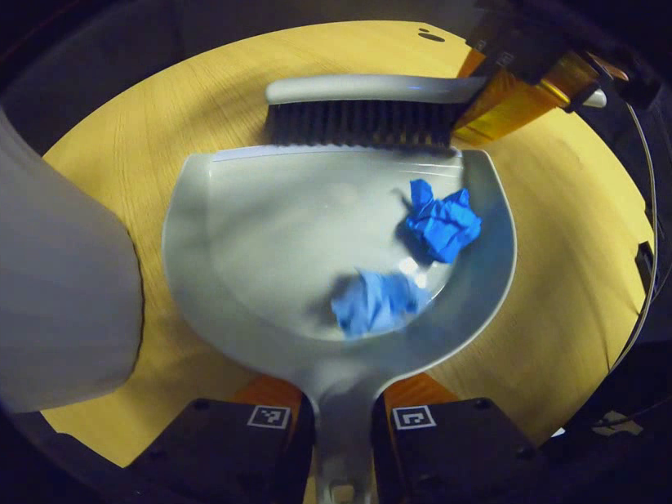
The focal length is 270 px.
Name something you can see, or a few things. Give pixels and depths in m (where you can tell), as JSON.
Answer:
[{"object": "white ribbed garbage bin", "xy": [42, 296]}, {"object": "wooden desktop", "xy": [144, 148]}, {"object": "small broom", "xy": [365, 112], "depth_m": 0.126}, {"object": "grey dustpan", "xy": [275, 230], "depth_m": 0.132}]

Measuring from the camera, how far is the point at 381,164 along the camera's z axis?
5.36 inches

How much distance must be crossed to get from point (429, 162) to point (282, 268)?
0.348 feet

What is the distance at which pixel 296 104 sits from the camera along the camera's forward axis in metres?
0.124

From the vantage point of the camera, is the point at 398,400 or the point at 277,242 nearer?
the point at 398,400

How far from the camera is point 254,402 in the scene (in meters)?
0.083

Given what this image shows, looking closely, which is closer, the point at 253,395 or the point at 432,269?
the point at 253,395

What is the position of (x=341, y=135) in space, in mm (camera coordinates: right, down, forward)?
(3, -74, 133)

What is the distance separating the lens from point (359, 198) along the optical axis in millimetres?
135

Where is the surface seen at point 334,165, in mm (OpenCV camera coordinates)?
(-1, -54, 136)

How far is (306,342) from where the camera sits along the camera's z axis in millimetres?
120

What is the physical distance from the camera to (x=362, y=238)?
13.3 centimetres

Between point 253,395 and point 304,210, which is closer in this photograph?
point 253,395

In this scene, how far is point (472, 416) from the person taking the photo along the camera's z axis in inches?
2.38

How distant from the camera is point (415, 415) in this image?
0.067 metres

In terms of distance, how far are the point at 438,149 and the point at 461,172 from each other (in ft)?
0.069

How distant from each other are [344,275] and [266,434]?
9.1 cm
